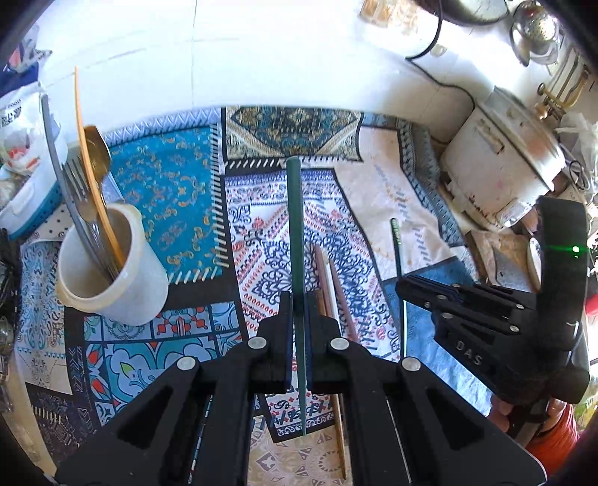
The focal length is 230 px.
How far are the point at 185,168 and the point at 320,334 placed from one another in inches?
11.95

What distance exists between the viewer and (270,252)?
259 mm

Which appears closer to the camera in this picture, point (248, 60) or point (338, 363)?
point (338, 363)

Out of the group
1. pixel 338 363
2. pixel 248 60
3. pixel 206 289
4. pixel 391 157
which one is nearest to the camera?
pixel 338 363

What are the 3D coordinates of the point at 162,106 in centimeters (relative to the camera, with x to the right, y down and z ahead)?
(-20.6, -20.2, 25.6)

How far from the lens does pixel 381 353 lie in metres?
0.226

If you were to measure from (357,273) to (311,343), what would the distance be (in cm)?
20.0

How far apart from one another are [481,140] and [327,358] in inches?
18.06

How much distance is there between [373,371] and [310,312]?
4.1cm

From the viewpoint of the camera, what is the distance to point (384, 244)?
300 millimetres

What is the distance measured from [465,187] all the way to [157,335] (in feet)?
1.793

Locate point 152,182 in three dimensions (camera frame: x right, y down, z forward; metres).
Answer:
(-0.205, -0.081, 0.266)

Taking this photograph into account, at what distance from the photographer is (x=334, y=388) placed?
6.6 centimetres

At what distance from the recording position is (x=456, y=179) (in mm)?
381

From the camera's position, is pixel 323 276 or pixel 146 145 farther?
pixel 146 145

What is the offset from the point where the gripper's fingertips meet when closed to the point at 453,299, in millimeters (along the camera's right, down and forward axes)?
(114, 9, 8)

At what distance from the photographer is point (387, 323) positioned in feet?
0.808

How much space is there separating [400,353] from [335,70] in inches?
15.91

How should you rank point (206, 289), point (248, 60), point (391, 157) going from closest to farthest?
point (206, 289), point (248, 60), point (391, 157)

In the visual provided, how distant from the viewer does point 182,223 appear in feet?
0.818

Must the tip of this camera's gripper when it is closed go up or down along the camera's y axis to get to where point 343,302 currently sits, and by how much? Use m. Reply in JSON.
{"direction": "down", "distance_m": 0.034}

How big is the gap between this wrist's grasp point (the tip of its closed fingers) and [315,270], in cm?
13.1

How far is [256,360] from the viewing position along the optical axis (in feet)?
0.238

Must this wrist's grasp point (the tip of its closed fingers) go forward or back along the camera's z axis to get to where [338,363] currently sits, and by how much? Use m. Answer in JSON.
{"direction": "back", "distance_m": 0.059}

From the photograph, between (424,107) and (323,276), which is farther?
(424,107)

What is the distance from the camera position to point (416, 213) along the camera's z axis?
13.77 inches

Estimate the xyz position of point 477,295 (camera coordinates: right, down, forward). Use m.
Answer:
(0.140, 0.043, 0.137)
